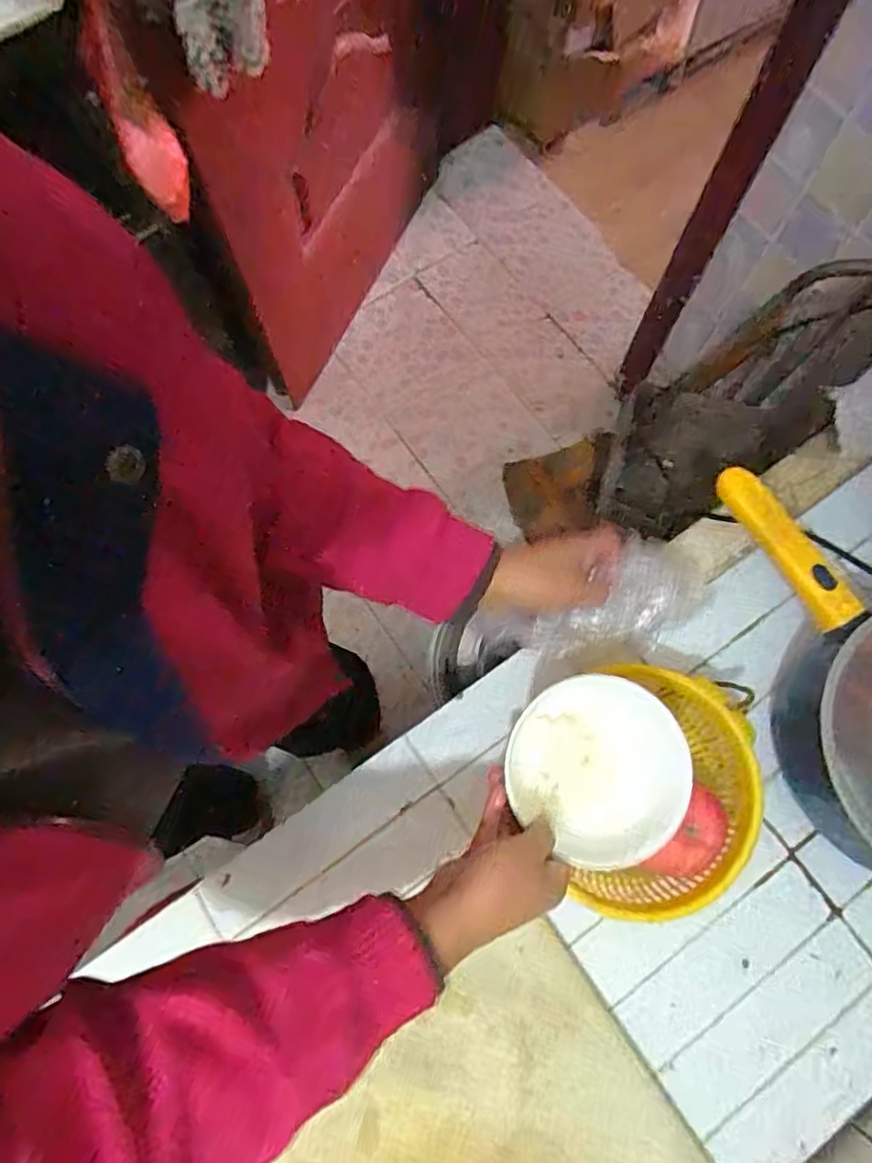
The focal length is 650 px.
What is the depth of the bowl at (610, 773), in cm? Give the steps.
Edge pixels: (597, 673), (597, 872)
Physical size ~ 15.6 cm
Size in the image = 872 - 673 = 199 px
Distance = focal length * physical size / size in the image = 650 * 15.6 / 199 = 51.0 cm
